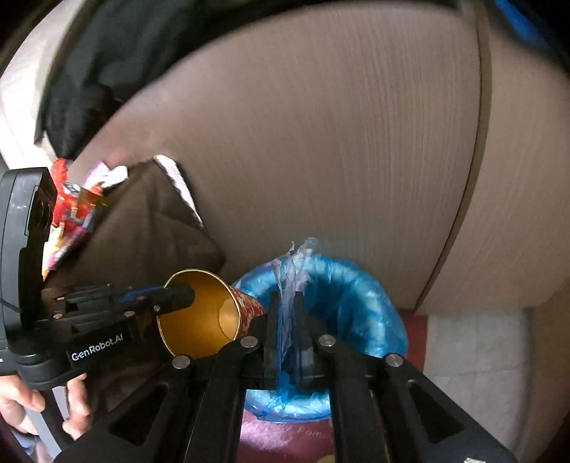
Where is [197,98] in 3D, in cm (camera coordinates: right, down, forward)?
(-8.7, -14.2, 17.2)

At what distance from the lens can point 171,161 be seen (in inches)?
9.93

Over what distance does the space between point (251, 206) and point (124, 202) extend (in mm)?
167

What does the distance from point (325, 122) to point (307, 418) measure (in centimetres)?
30.9

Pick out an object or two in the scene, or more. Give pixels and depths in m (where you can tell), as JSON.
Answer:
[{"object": "beige cabinet panel", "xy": [320, 160], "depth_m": 0.200}, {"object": "clear plastic wrapper", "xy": [293, 274]}]

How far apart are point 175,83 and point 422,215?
297 mm

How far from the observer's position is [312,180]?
223mm

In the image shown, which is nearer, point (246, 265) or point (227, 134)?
point (227, 134)

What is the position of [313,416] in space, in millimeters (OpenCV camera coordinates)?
(34, 202, 193)

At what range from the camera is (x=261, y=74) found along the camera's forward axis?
0.463ft

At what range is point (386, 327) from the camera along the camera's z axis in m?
0.236

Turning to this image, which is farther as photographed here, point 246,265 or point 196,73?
point 246,265

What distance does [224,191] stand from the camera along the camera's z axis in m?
0.279

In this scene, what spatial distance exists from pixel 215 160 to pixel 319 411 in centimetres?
32.0

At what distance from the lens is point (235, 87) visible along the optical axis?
15.6 cm

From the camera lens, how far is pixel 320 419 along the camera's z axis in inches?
7.56

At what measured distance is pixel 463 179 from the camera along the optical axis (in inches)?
5.89
